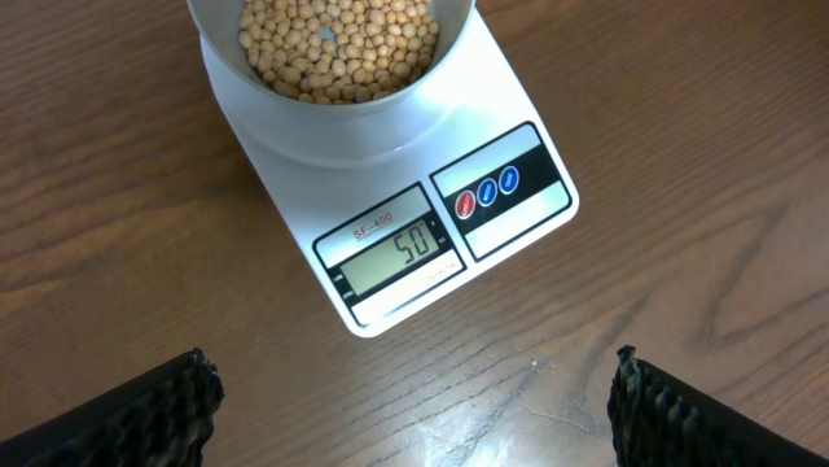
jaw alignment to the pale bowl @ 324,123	left by 43mm; up by 32mm
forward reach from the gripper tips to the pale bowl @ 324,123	126mm
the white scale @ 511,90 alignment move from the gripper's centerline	right by 53mm; up by 41mm
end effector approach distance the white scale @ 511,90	179mm
